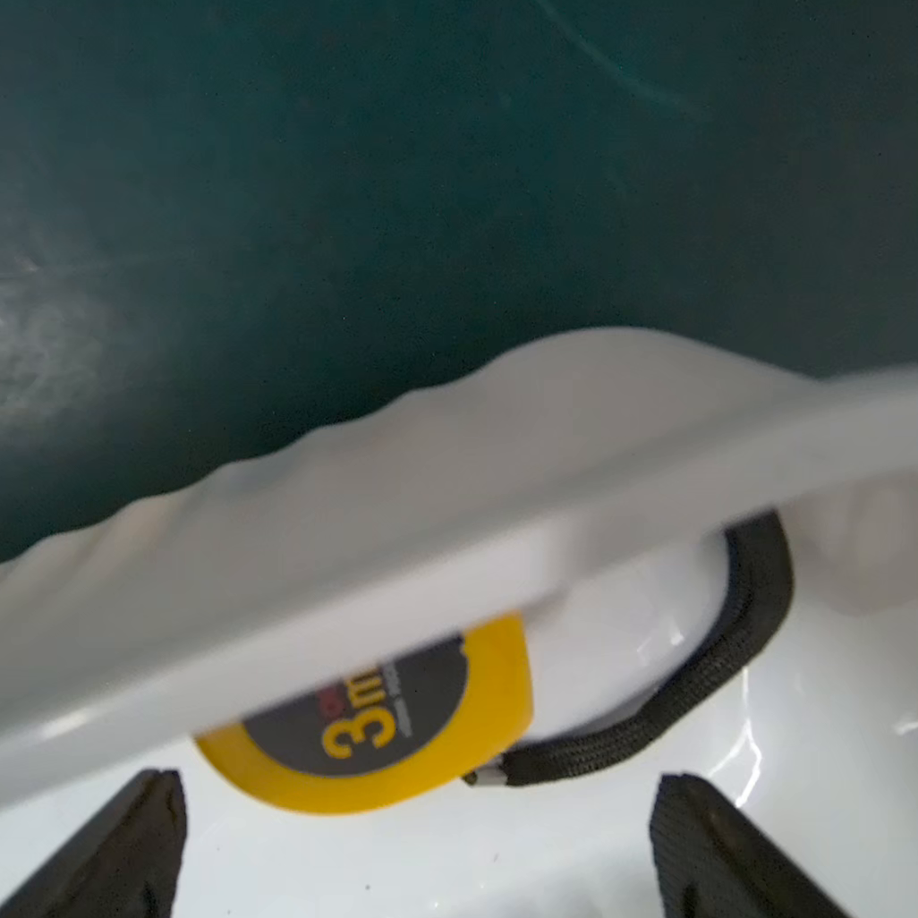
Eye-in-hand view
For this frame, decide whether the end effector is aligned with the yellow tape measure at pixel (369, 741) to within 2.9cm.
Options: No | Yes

Yes

